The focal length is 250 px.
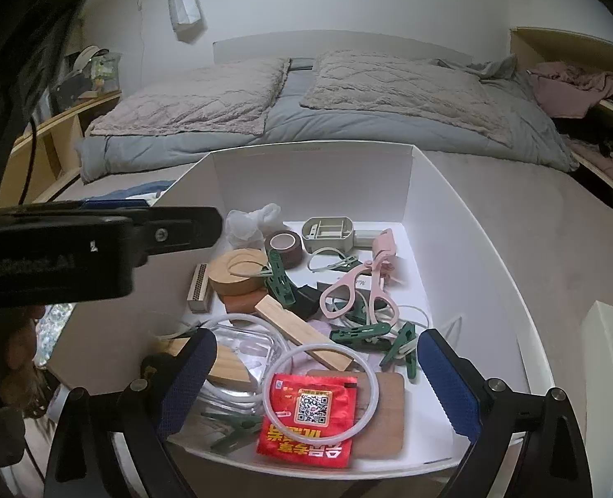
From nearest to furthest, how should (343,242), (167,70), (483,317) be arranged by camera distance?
(483,317)
(343,242)
(167,70)

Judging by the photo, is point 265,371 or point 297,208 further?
point 297,208

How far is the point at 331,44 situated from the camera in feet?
2.62

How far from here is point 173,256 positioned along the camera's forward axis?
9.24 inches

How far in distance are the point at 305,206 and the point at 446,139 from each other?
547mm

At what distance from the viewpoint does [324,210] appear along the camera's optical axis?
1.128 feet

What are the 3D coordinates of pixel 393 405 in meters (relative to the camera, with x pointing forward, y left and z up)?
(0.148, -0.060, -0.110)

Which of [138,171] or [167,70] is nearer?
[138,171]

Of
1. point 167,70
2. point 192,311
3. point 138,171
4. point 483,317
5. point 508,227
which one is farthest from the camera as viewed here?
point 167,70

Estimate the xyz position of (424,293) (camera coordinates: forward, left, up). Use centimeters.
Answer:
(24.6, -12.4, -4.6)

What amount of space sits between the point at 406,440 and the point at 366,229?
0.26 metres

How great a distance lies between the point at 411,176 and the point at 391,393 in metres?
0.25

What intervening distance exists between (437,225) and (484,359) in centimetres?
13.6

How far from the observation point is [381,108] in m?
0.63

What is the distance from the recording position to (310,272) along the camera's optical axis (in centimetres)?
27.9

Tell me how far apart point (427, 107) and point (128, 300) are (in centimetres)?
80.9

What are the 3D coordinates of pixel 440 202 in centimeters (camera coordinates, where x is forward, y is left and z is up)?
(21.2, -12.4, 4.4)

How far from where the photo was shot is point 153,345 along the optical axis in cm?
18.6

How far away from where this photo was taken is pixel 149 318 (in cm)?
18.8

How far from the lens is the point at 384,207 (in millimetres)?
332

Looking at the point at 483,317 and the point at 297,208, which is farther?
the point at 297,208

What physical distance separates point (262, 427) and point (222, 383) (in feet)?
0.14

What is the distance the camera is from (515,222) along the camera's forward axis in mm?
350
